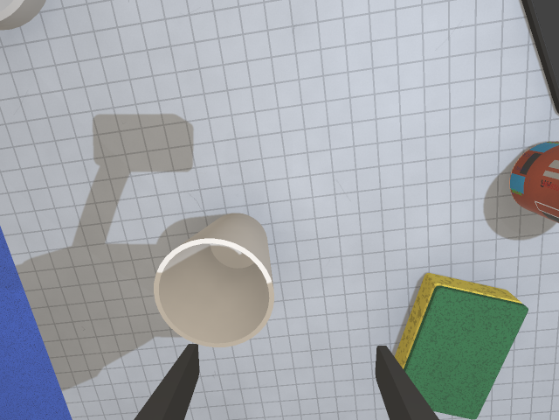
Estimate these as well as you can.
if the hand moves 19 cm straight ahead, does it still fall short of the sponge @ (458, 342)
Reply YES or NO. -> NO
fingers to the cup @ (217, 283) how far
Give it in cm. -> Roughly 15.8 cm
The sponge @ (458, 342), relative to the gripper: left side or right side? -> Right
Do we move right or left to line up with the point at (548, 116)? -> Right
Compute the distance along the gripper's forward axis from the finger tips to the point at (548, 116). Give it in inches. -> Roughly 6.3 in
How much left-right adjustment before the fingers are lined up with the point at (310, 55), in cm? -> Right 1.6 cm
